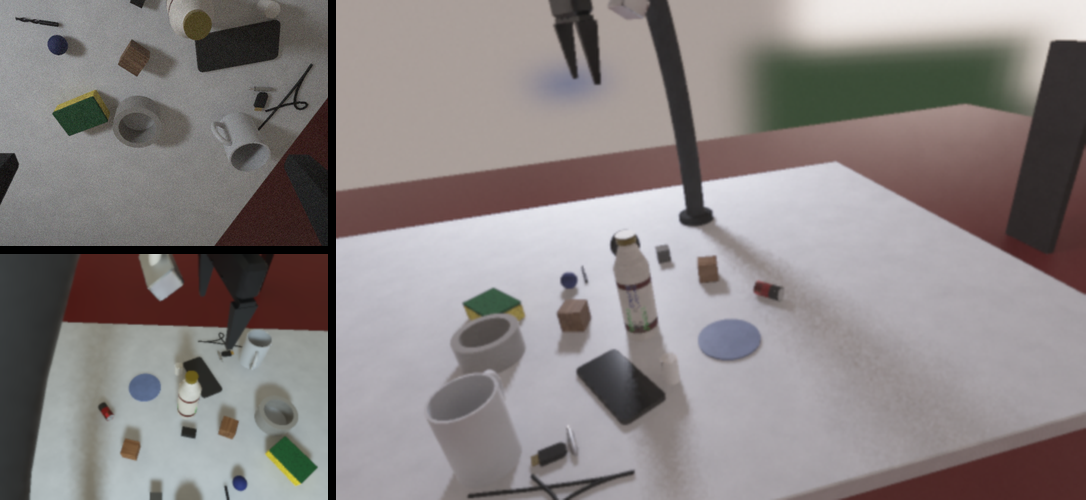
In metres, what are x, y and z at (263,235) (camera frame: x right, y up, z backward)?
(0.800, -0.909, -2.120)

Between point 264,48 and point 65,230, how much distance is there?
29.23 inches

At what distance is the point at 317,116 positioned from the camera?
1.491 meters

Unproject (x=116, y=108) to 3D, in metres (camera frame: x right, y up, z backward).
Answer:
(-0.099, 0.031, -0.532)

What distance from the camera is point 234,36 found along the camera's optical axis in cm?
45.6

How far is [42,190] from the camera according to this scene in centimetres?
67.5

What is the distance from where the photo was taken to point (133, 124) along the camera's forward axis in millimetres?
563

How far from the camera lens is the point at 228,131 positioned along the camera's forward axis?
20.37 inches

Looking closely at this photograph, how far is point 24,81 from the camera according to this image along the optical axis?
1.630 ft

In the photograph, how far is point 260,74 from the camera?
508mm

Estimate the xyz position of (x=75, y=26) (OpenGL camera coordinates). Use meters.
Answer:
(-0.158, 0.172, -0.443)

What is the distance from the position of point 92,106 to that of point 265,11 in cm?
34.0

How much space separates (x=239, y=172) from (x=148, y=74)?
13.77 inches

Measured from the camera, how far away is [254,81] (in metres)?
0.514

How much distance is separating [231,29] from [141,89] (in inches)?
7.84

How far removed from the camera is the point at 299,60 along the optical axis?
49.5 cm

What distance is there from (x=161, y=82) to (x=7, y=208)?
0.597 meters
